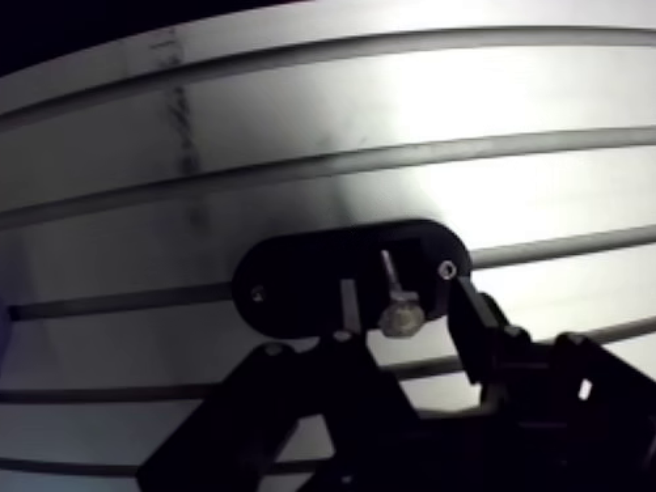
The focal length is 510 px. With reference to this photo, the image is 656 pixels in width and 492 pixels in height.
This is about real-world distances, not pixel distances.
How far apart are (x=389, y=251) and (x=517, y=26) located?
0.12m

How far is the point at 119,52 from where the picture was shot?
20.5 cm

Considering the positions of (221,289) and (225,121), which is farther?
(221,289)

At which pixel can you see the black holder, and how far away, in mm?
(288, 281), 215 mm

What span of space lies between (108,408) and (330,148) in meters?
0.18

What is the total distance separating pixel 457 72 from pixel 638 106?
9.6cm

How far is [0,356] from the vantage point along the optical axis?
0.759ft

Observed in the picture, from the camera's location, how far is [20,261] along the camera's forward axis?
225mm

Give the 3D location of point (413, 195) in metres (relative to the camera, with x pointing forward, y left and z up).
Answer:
(0.216, -0.037, 0.022)

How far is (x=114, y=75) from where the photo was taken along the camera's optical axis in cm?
20.7

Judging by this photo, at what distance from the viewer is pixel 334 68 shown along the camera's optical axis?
0.676 ft

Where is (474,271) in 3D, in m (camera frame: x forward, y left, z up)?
(0.223, -0.067, -0.012)

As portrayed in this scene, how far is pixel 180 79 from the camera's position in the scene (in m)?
0.21

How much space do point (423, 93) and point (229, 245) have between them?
10.8 cm

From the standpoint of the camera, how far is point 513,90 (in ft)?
0.68

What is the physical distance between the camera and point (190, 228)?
22.0cm
